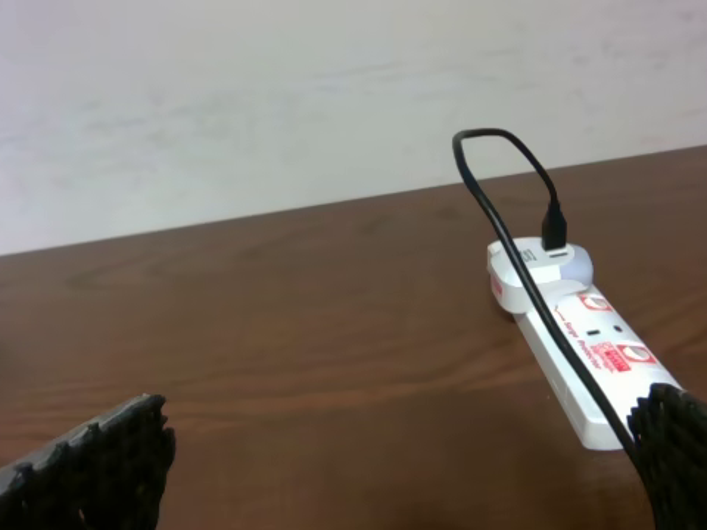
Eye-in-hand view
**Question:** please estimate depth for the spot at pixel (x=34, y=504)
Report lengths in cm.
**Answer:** About 6.6 cm.

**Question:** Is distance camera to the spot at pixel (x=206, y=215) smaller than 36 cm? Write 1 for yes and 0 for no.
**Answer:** 0

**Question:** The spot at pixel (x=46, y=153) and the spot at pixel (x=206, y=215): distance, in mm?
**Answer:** About 193 mm apart.

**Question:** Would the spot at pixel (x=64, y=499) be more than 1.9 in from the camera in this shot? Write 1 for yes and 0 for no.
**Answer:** 1

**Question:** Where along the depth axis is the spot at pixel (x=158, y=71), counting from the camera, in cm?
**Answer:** 54.7 cm.

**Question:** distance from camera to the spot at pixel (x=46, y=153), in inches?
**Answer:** 23.3 in or so.

